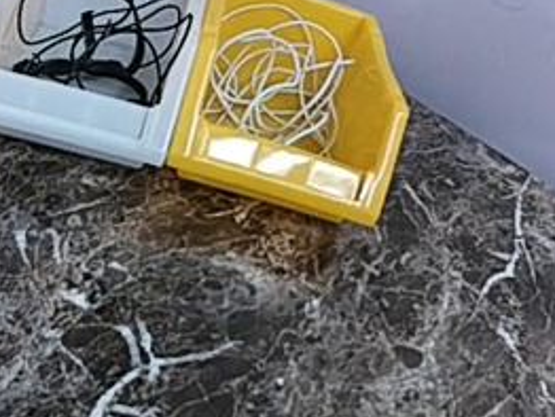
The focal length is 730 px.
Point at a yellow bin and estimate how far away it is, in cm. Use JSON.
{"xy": [342, 187], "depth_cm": 39.3}
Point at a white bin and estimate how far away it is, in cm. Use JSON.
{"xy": [83, 121], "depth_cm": 35.8}
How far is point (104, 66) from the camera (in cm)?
41.7
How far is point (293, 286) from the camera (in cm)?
37.9
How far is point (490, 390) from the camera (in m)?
0.373
